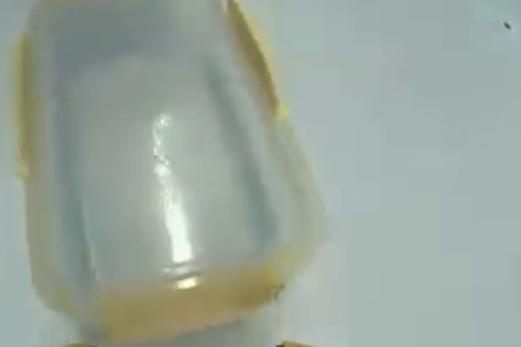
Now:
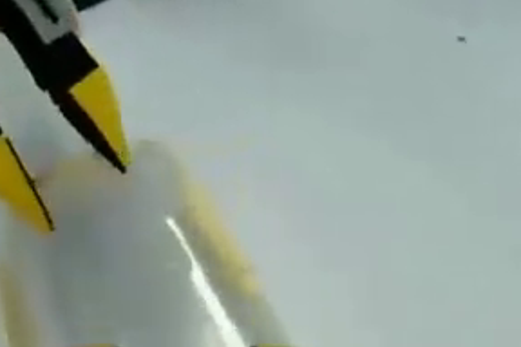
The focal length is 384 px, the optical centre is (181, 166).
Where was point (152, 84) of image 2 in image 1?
out of view
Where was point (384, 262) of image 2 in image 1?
[386, 186]
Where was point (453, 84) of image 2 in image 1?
[491, 61]
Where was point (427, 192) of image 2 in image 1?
[443, 141]
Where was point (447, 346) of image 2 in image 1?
[423, 292]
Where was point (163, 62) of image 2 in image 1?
out of view
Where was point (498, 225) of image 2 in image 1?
[497, 202]
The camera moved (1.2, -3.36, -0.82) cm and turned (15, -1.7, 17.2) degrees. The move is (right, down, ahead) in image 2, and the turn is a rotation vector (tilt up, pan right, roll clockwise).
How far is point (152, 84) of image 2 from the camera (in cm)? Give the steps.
In image 1: out of view, so can't triangulate
Depth by eye ≈ 38.2 cm
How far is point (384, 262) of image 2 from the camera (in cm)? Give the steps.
In image 1: (386, 186)
Lens distortion: too large to triangulate
Depth by eye ≈ 21.5 cm
